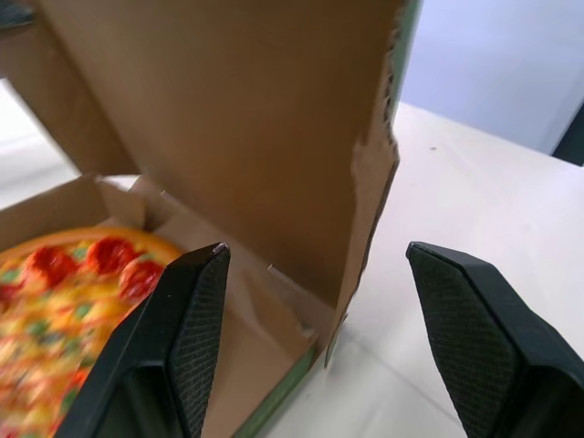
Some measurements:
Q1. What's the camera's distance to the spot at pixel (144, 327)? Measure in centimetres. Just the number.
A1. 6.3

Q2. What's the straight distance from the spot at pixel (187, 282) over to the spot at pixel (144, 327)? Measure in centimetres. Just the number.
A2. 1.3

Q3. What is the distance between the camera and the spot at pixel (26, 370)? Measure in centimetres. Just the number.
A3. 18.2

